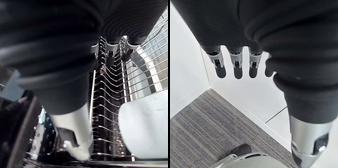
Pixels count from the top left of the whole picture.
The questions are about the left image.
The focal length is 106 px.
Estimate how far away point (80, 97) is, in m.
0.065
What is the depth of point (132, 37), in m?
0.092
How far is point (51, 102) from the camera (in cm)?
6.2
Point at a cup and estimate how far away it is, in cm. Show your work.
Position in the image: (158, 119)
Endpoints: (162, 91), (165, 158)
Size in pixels = √((165 − 162)² + (158 − 91)²) = 67 px
Physical size ≈ 7.0 cm
Depth = focal length × physical size ÷ size in pixels = 106 × 7.0 ÷ 67 = 11.1 cm
